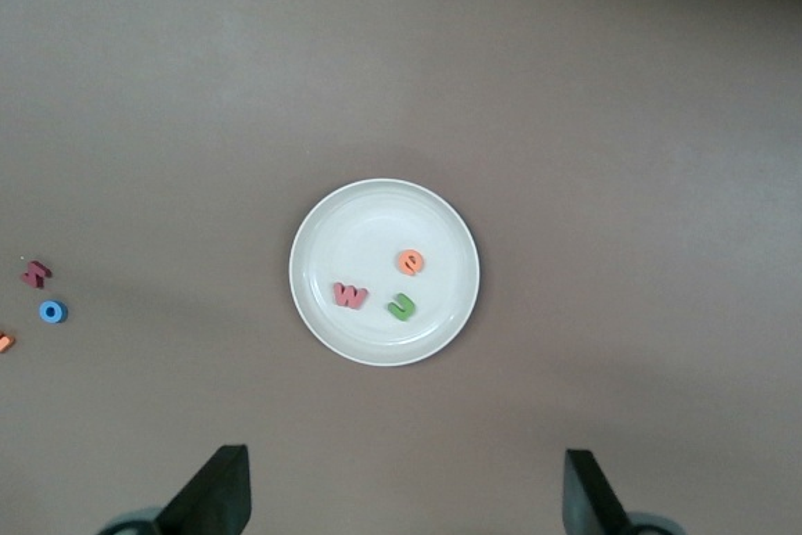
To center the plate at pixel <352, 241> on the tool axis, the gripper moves 9 cm left and 4 cm up.
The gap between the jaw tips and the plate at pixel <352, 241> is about 43 cm.
